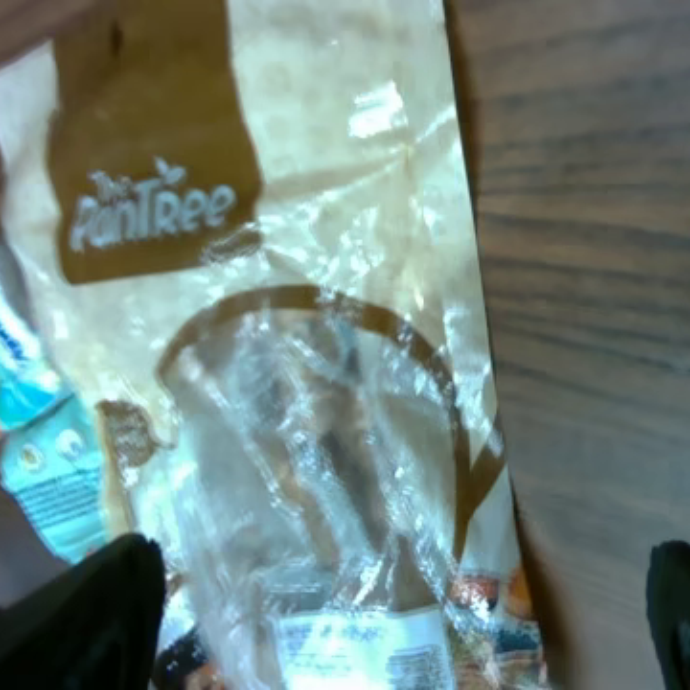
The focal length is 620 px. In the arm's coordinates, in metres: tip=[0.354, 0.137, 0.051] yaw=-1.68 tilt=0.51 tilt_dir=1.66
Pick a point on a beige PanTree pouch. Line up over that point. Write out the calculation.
Beige PanTree pouch: at (238, 221)
Going straight down, the gripper lands at: (548, 380)
Error right in the picture ≈ -0.067 m
Error up in the picture ≈ 0.032 m
Picture right, in the arm's axes = (cos(yaw), sin(yaw)) = (cos(-1.68), sin(-1.68)) = (-0.109, -0.994)
Picture up, in the arm's axes = (-sin(yaw), cos(yaw)) = (0.994, -0.109)
Move = error right × picture right + error up × picture up = -0.067 × (-0.109, -0.994) + 0.032 × (0.994, -0.109) = (0.039, 0.063) m
Target = tip + move = (0.354, 0.137) + (0.039, 0.063) = (0.393, 0.200) m
Length of the move = √(0.039² + 0.063²) = 0.074 m
Lined up before the move (within 0.02 m)? 0.074 ≥ 0.02, so no
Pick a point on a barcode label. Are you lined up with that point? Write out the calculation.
Barcode label: at (344, 650)
Going straight down, the gripper lands at: (548, 380)
Error right in the picture ≈ -0.039 m
Error up in the picture ≈ -0.085 m
Picture right, in the arm's axes = (cos(yaw), sin(yaw)) = (cos(-1.68), sin(-1.68)) = (-0.109, -0.994)
Picture up, in the arm's axes = (-sin(yaw), cos(yaw)) = (0.994, -0.109)
Move = error right × picture right + error up × picture up = -0.039 × (-0.109, -0.994) + (-0.085) × (0.994, -0.109) = (-0.080, 0.048) m
Target = tip + move = (0.354, 0.137) + (-0.080, 0.048) = (0.274, 0.185) m
Length of the move = √((-0.080)² + 0.048²) = 0.093 m
Lined up (within 0.02 m)? 0.093 ≥ 0.02, so no
